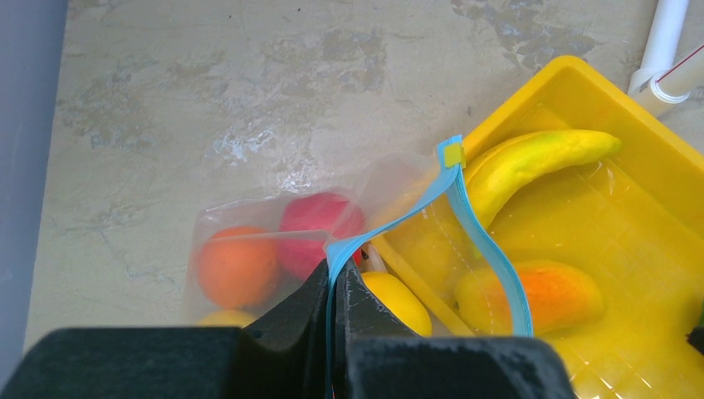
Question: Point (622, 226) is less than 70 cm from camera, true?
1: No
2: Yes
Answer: 2

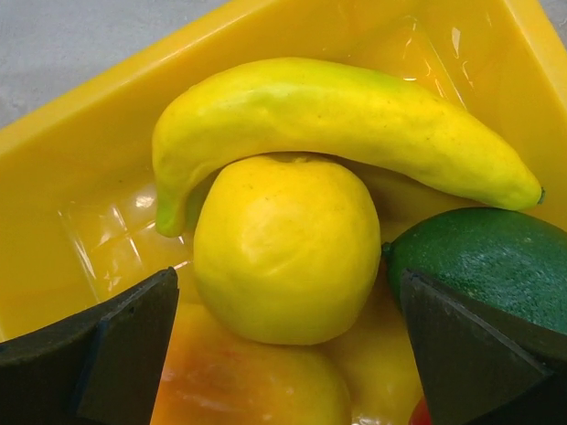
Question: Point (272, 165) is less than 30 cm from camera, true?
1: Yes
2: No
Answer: 1

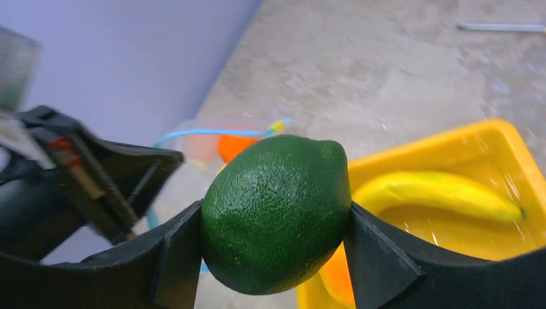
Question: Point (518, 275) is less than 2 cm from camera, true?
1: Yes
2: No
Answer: 2

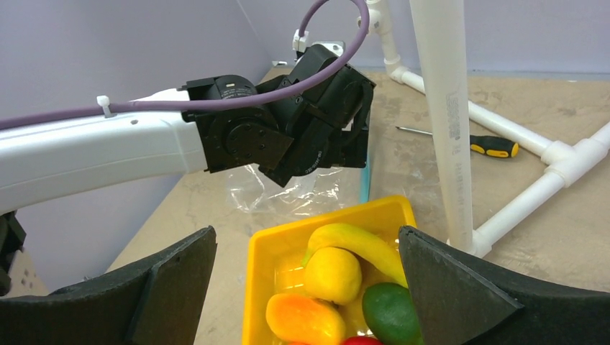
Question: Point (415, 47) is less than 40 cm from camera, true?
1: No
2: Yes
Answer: 1

